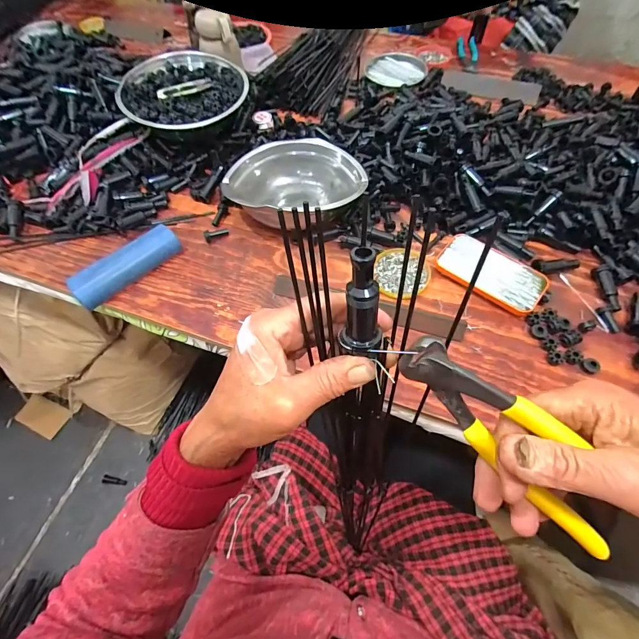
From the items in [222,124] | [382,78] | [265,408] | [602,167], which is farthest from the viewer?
[382,78]

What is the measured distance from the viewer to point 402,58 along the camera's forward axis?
84.1 cm

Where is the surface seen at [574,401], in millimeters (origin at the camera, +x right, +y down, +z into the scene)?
(139, 45, 198)

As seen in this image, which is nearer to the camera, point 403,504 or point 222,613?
point 222,613

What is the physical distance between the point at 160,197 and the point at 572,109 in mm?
813

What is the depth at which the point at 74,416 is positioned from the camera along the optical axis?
1.205 meters

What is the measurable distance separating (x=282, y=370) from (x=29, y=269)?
564 mm

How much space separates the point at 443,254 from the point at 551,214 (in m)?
0.193

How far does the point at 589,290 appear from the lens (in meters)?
0.526

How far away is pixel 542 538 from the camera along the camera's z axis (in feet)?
2.935

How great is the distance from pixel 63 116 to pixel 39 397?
98.1cm

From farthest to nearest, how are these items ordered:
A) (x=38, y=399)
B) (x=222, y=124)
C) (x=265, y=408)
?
(x=38, y=399)
(x=222, y=124)
(x=265, y=408)

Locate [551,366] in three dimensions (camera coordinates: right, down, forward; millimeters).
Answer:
(295, 60, 464)

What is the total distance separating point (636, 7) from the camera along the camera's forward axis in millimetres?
1310

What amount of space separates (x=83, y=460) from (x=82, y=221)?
0.902 m

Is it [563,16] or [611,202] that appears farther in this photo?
[563,16]

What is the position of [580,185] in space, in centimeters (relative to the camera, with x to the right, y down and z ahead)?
(40.2, -20.6, 56.2)

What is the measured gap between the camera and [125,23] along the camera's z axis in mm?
1000

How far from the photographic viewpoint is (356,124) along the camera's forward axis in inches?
27.38

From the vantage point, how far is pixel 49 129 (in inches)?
26.53

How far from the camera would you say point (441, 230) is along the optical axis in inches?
22.72

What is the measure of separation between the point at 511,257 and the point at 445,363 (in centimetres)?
40.6
